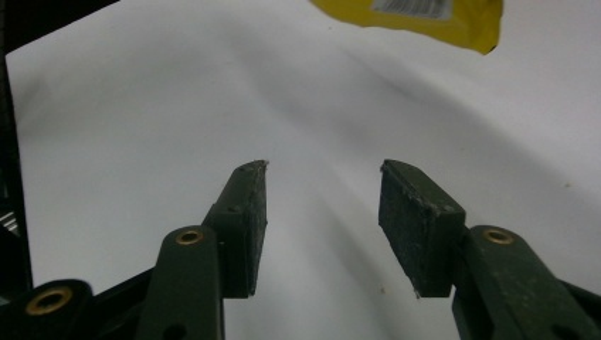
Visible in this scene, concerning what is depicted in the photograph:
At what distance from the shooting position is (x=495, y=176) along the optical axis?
0.478 ft

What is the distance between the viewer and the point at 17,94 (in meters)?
0.260

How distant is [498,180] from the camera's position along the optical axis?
14.4cm

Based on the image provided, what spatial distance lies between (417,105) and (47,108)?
0.276m

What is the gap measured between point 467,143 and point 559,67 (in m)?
0.078

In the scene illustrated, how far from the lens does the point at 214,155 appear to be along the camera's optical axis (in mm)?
184

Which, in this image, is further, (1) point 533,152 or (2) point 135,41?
(2) point 135,41

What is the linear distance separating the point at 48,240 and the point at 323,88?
0.603 ft

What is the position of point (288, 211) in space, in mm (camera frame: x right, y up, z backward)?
(-6, -21, -155)

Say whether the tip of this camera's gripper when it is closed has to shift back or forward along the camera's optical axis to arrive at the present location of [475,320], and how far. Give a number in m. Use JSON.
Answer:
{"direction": "back", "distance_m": 0.052}

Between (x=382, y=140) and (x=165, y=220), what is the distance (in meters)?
0.125

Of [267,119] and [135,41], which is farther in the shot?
[135,41]

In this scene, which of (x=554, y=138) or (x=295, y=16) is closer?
(x=554, y=138)

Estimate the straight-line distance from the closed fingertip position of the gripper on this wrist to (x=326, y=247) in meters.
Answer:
0.042

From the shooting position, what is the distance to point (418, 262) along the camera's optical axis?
0.248 ft

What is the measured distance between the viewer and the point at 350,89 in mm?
193

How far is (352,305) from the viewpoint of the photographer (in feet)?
0.416

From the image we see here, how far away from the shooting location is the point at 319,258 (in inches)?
5.50

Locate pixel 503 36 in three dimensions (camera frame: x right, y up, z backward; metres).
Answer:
(0.131, 0.086, -0.196)

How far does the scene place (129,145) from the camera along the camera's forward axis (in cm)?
20.2

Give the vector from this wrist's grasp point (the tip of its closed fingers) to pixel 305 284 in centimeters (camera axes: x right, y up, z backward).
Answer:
(-0.6, -4.4, -2.2)

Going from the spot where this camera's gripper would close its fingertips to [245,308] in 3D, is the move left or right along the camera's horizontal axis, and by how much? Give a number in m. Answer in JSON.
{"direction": "left", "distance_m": 0.032}

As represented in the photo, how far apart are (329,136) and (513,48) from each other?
0.421 feet

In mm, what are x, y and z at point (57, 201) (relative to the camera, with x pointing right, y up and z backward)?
(-148, -20, -187)

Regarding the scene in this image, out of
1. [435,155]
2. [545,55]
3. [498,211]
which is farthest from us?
[545,55]

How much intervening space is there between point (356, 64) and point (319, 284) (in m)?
0.142

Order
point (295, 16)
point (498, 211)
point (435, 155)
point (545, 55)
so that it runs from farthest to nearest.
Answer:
point (295, 16), point (545, 55), point (435, 155), point (498, 211)
